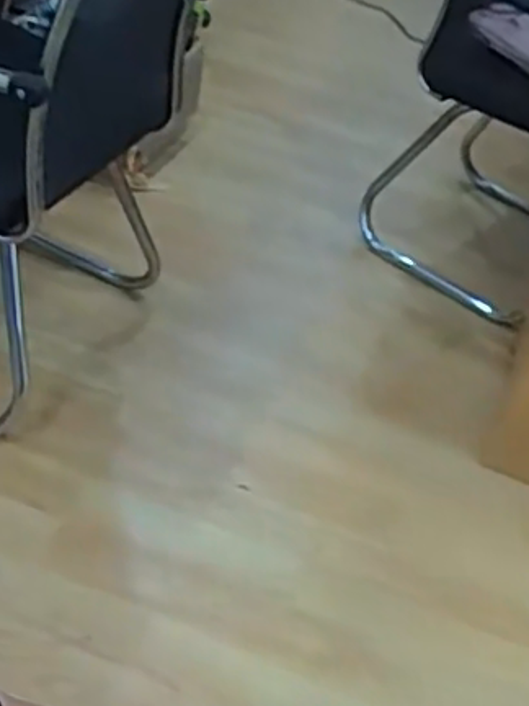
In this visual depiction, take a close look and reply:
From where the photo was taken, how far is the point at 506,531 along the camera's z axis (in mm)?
1575

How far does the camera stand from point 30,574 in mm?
1329

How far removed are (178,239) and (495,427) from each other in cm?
81.8

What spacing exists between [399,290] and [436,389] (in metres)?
0.339

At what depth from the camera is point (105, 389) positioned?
1631mm

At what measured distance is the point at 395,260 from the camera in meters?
2.138

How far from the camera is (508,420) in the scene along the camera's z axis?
171.3 centimetres

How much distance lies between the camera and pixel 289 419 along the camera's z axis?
169.7cm

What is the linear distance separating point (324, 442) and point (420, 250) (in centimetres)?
67.1

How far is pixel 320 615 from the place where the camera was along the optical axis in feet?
4.487

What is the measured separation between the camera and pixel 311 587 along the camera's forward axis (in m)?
1.391

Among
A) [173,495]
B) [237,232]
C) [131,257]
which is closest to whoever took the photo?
[173,495]

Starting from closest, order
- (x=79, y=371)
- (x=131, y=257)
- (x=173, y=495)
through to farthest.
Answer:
(x=173, y=495) → (x=79, y=371) → (x=131, y=257)

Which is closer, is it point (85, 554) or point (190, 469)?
point (85, 554)

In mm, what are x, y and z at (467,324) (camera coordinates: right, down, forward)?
(424, -59, 1984)

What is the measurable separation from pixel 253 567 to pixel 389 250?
38.22 inches

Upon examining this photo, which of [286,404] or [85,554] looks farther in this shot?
[286,404]

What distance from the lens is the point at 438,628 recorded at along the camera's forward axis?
1.404m

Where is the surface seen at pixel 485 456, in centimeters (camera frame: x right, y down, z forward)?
(39.5, 18.6, 169.2)

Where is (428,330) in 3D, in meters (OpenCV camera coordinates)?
(0.337, -0.045, 1.946)

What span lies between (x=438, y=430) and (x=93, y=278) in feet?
2.396

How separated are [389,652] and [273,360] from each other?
647mm

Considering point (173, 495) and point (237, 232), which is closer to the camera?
point (173, 495)
